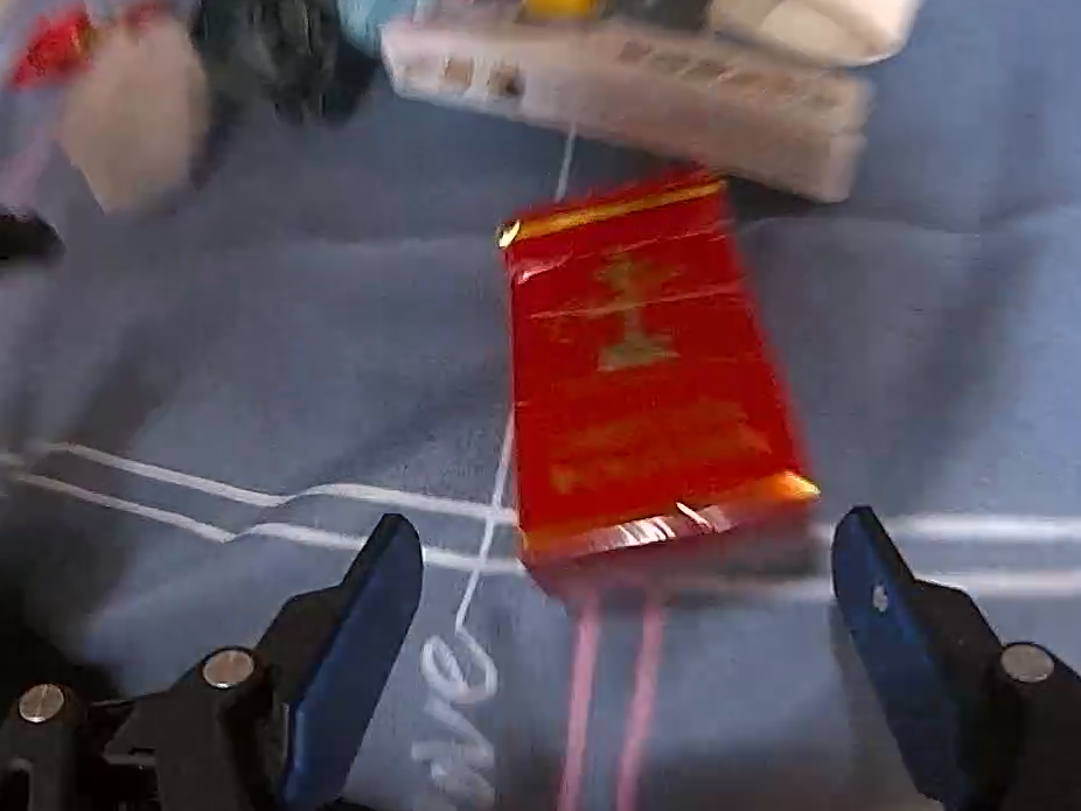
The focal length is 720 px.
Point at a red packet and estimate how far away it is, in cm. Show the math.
Position in the image: (653, 425)
Endpoints: (513, 411), (769, 361)
Size in the image = √((769 − 513)² + (411 − 361)²) = 261 px
Real size ≈ 5.2 cm
Distance from the camera = focal length × real size / size in the image = 720 × 5.2 / 261 = 14.3 cm
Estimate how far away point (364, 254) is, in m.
0.203
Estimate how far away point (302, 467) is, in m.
0.171
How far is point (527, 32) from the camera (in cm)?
18.2
